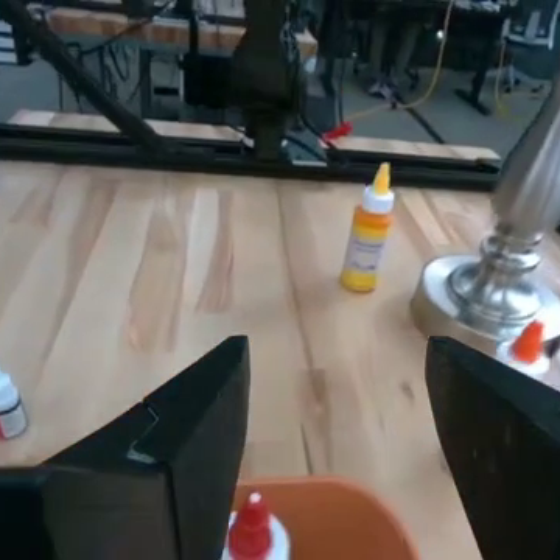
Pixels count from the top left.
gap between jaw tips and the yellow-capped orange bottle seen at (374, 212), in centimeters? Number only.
33.2
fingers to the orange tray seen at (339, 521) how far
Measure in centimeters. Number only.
13.8
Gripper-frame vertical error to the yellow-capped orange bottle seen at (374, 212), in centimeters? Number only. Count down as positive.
4.3
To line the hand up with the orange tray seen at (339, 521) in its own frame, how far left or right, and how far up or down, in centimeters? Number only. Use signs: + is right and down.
(0.6, 11.9)
